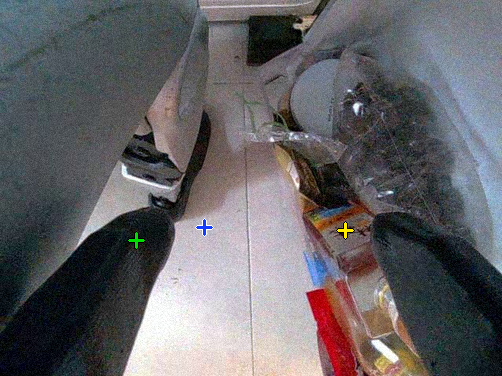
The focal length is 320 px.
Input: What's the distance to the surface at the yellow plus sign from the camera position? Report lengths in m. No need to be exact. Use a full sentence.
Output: The surface at the yellow plus sign is at a depth of 0.34 metres.
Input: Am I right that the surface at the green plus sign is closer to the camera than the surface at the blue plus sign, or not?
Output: Yes.
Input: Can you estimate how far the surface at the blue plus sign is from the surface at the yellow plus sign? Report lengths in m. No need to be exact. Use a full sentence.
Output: The segment joining the surface at the yellow plus sign and the surface at the blue plus sign has a length of 0.30 metres.
